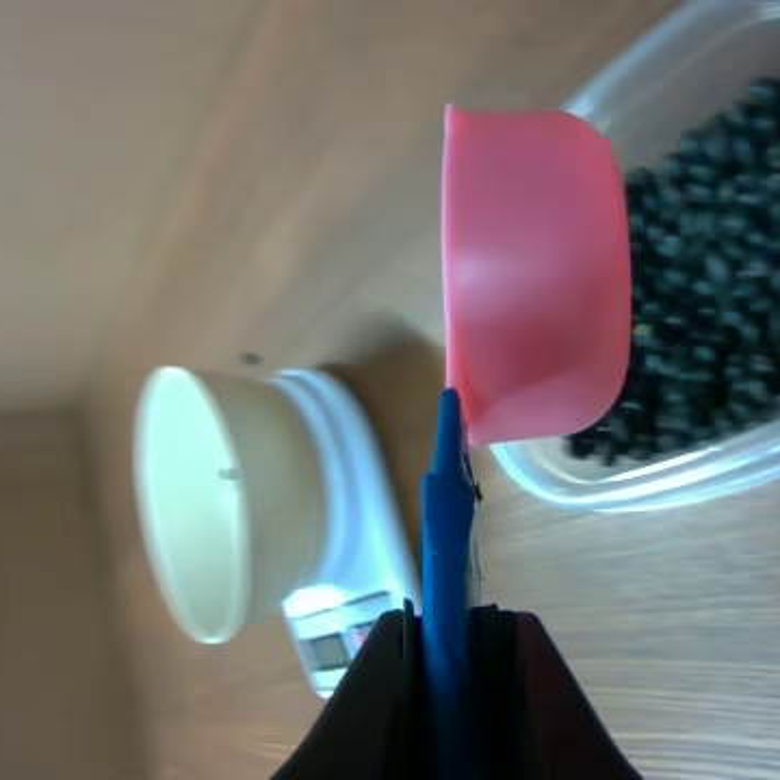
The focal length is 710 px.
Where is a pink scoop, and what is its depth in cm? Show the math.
Location: (538, 245)
Edges: (443, 276), (629, 276)
Size in the image = 629 - 443 = 186 px
True size ~ 3.4 cm
Distance = focal length * true size / size in the image = 710 * 3.4 / 186 = 13.0 cm
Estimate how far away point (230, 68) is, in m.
0.55
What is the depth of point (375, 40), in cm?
40.0
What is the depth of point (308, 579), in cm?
41.6
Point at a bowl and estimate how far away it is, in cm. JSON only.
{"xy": [729, 42], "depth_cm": 18.3}
